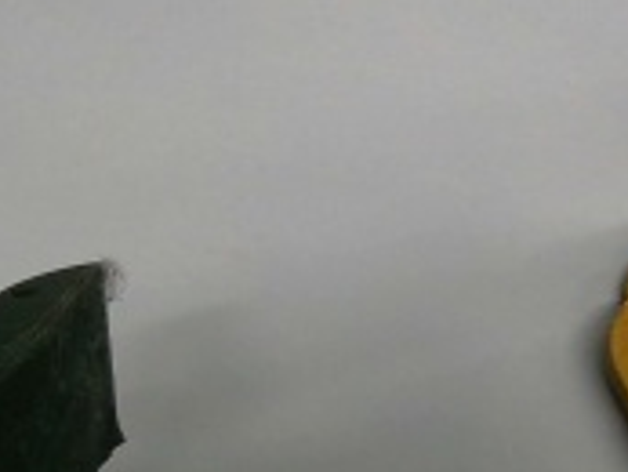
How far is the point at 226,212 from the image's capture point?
15.8 cm

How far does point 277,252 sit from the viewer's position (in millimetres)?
153

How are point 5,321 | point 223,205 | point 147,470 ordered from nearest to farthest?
point 5,321 → point 147,470 → point 223,205

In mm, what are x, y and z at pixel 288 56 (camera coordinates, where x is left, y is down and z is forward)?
(5, -40, 179)

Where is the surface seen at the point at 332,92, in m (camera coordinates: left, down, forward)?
(-0.004, -0.031, 0.174)

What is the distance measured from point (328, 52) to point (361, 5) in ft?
0.06

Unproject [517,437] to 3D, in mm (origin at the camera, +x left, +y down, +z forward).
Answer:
(-36, 35, 136)

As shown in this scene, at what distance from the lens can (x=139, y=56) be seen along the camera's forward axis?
0.583ft

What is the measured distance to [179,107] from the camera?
0.17 m

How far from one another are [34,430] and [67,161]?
0.319ft

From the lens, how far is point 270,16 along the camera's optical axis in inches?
7.28

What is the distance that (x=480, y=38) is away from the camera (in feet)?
0.60

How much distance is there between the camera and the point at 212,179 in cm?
16.2

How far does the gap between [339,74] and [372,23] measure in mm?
17

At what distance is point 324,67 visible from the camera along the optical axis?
0.18m

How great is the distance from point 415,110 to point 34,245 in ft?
0.27

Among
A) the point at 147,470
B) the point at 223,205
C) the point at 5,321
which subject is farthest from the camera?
the point at 223,205

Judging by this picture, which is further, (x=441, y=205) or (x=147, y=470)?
(x=441, y=205)

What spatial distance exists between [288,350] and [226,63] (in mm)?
70

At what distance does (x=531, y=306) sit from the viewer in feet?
0.49

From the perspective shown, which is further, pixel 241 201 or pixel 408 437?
pixel 241 201

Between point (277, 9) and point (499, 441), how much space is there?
110 millimetres
